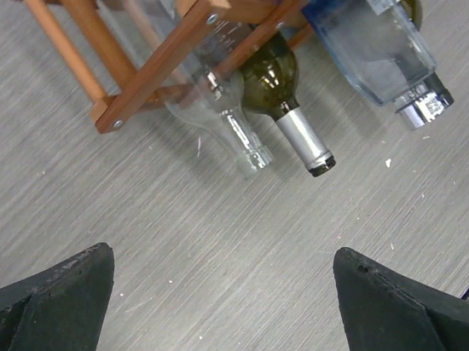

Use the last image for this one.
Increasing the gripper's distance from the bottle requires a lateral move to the left.
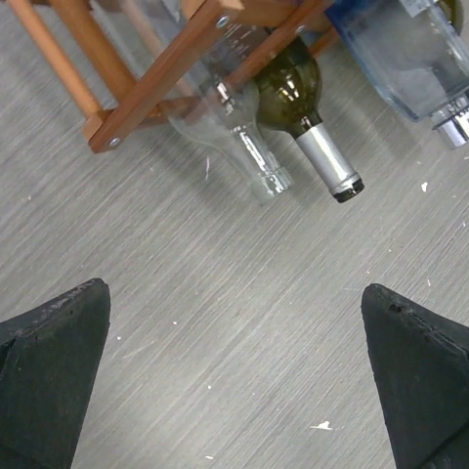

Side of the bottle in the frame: right.
